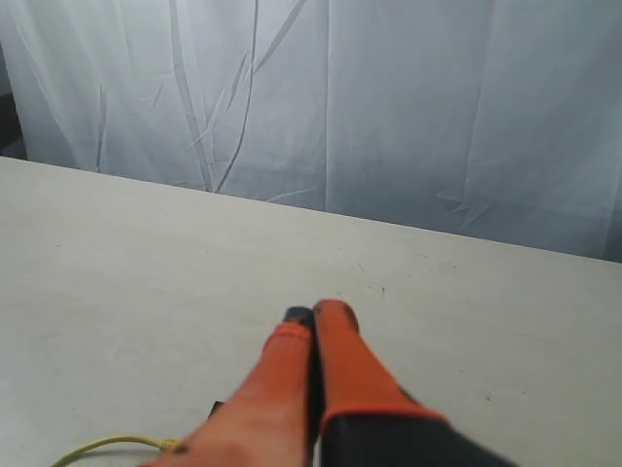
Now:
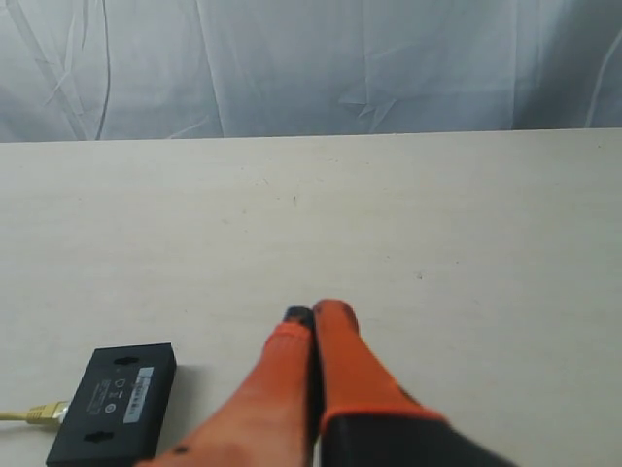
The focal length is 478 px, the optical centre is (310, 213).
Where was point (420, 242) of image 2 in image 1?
[491, 362]
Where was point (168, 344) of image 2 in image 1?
hidden
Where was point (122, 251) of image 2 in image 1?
[236, 309]
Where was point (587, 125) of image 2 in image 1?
out of view
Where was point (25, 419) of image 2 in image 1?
[159, 447]
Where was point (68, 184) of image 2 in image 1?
[198, 233]
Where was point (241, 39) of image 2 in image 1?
[359, 128]
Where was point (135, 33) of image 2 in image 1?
[271, 109]
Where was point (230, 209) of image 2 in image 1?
[327, 288]
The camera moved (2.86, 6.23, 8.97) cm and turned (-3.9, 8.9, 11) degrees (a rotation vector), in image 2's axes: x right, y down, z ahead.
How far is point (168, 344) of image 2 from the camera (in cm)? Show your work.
Match in image 1: hidden, so can't triangulate
Depth ≈ 34.2 cm
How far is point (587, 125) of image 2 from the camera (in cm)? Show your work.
Match in image 1: out of view, so can't triangulate
Depth ≈ 74.0 cm
